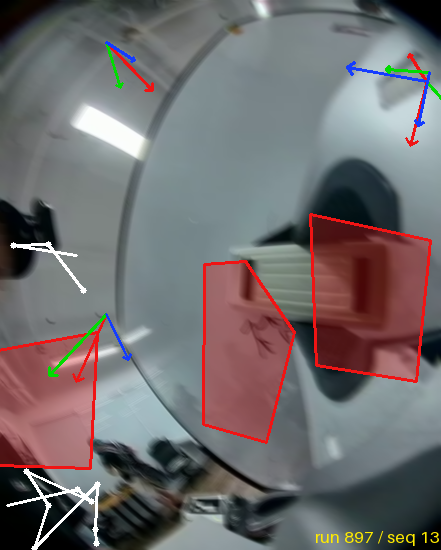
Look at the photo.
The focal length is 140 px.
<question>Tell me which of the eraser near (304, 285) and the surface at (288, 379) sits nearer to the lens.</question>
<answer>the eraser near (304, 285)</answer>
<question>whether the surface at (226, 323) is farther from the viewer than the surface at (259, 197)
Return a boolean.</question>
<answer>true</answer>
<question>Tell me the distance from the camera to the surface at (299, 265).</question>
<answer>approx. 3.4 inches</answer>
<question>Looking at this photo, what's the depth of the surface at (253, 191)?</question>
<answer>approx. 5.3 inches</answer>
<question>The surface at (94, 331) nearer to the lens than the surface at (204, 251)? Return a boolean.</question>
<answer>false</answer>
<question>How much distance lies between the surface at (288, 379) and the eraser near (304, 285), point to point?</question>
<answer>approx. 5.0 inches</answer>
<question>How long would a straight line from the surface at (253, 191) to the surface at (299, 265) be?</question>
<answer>approx. 3.7 inches</answer>
